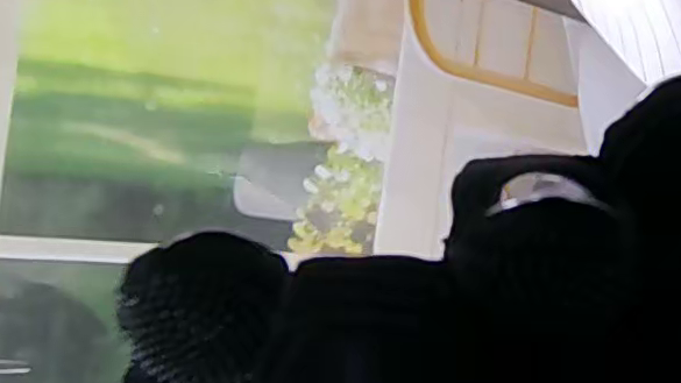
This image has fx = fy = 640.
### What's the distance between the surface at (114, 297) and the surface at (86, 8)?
6.5 in

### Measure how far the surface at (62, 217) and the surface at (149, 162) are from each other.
2.1 in

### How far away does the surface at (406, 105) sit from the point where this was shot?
18.3 in

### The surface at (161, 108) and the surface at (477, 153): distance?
9.1 in

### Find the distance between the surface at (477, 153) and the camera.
19.3 in

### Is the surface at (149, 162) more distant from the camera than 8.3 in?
yes

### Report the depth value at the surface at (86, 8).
15.1 in

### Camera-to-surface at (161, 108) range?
15.9 in

